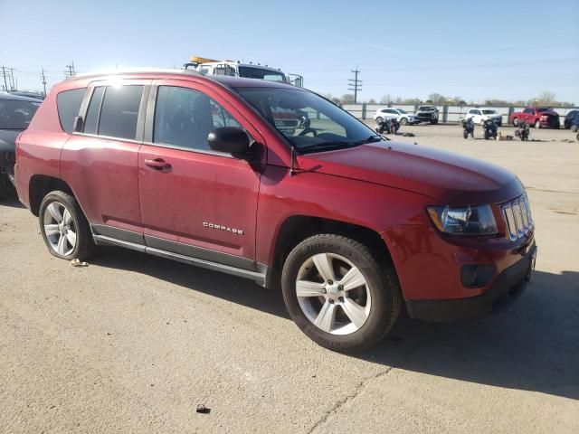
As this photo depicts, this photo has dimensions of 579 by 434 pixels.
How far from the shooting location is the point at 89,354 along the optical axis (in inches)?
127

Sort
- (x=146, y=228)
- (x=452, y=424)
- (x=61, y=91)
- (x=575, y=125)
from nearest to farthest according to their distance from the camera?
(x=452, y=424)
(x=146, y=228)
(x=61, y=91)
(x=575, y=125)

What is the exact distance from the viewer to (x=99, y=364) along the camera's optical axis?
3109 mm

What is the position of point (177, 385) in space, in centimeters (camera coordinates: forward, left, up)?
(289, 66, -100)

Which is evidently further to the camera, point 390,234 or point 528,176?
point 528,176

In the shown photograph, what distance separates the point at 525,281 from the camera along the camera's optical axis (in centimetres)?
342

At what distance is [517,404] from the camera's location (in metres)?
2.76

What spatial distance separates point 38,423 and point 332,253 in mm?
1916

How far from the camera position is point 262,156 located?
3475 mm

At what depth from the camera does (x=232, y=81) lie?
4.03 metres

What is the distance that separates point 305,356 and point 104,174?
7.99 ft

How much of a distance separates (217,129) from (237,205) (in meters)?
0.56

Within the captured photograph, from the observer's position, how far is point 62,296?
4.20 metres

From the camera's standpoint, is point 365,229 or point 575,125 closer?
point 365,229

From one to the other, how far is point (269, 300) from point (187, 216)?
3.36ft

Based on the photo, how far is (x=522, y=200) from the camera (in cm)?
346

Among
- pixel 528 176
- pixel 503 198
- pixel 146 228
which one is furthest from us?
pixel 528 176

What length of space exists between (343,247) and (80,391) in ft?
5.85

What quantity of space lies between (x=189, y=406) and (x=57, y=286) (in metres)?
2.35

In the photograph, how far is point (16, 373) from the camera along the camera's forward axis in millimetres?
3000

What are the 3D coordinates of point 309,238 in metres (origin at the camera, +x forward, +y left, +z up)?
(3.33, -0.14, -0.14)

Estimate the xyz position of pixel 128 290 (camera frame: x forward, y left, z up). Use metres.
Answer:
(4.34, 1.42, -0.65)

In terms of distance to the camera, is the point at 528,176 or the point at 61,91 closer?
the point at 61,91
